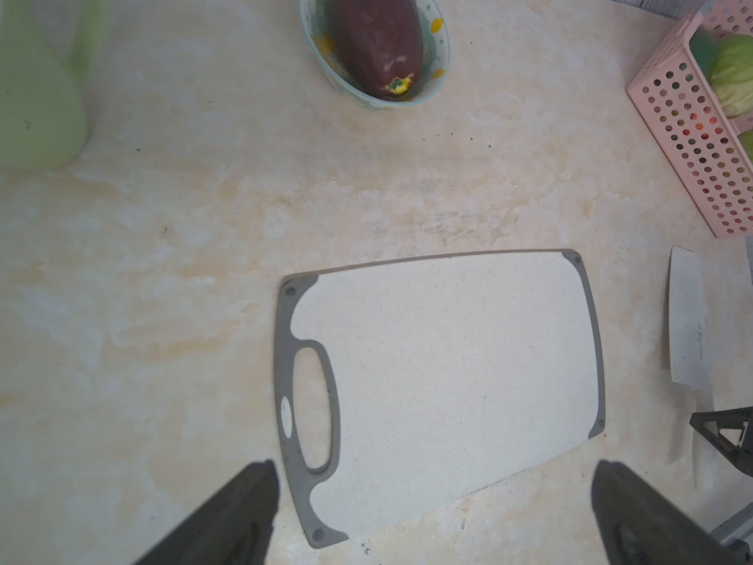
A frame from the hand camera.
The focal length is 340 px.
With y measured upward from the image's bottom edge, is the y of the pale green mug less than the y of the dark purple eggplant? yes
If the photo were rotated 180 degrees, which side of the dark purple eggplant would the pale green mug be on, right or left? right
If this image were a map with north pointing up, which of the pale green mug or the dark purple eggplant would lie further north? the dark purple eggplant
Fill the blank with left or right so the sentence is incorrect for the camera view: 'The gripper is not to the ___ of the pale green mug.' right
